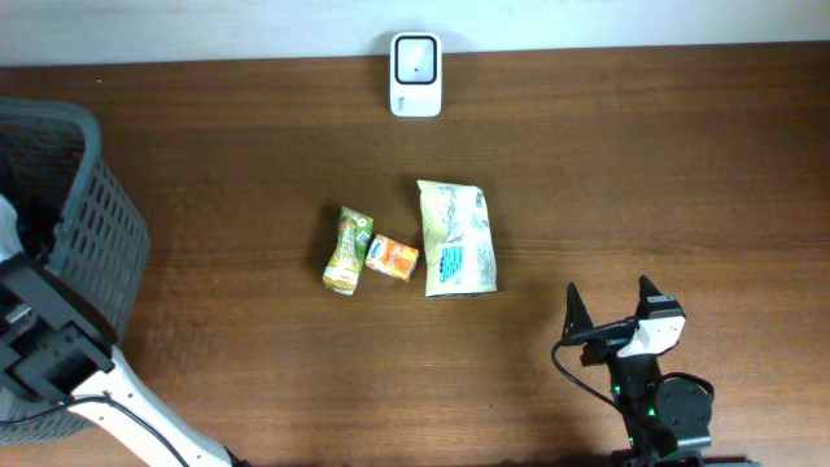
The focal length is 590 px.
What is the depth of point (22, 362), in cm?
54.8
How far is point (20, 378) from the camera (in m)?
0.547
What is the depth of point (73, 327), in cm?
56.1
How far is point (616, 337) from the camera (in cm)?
69.7
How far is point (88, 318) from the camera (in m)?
0.564
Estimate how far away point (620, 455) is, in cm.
70.4
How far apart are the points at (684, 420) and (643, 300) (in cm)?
21.0
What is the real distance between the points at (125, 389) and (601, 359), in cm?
54.0
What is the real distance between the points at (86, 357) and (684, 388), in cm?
59.4
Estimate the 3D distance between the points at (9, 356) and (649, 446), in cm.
66.7
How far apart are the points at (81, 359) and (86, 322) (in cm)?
4.0
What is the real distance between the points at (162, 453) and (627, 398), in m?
0.521
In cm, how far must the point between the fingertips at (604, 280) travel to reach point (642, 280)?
4.8
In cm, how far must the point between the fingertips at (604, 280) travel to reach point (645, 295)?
5.6
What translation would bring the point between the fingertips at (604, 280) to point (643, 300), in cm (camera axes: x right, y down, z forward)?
5.1, 2.5, 0.1
